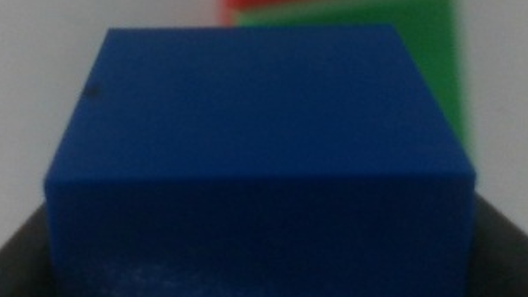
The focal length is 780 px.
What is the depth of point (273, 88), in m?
0.12
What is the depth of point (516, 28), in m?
0.28
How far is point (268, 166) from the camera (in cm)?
9.2
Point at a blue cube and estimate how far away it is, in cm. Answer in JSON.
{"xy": [261, 176], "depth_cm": 9.0}
